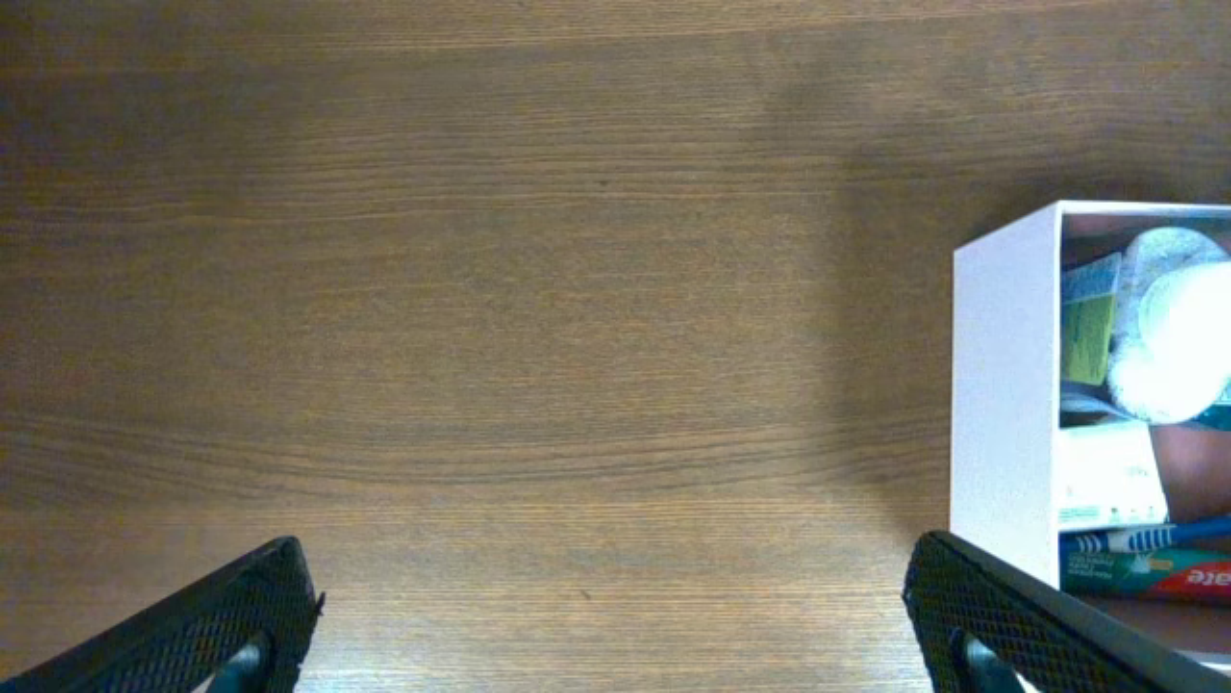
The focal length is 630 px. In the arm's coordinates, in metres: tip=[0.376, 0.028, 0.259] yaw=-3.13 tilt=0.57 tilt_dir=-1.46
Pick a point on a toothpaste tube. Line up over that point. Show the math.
Toothpaste tube: pixel (1168, 574)
Where the gripper would land: (646, 459)
Gap right in the picture ≈ 0.273 m
Gap up in the picture ≈ -0.056 m
Picture right, in the arm's axes = (cos(yaw), sin(yaw)) = (cos(-3.13), sin(-3.13)) = (-1.000, -0.012)
Picture up, in the arm's axes = (-sin(yaw), cos(yaw)) = (0.012, -1.000)
Move = gap right · picture right + gap up · picture up = 0.273 · (-1.000, -0.012) + (-0.056) · (0.012, -1.000) = (-0.274, 0.053) m
New position = tip + move = (0.376, 0.028) + (-0.274, 0.053) = (0.102, 0.081) m
Length of the move = √((-0.274)² + 0.053²) = 0.279 m
Lined up already (within 0.02 m)? 0.279 ≥ 0.02, so no
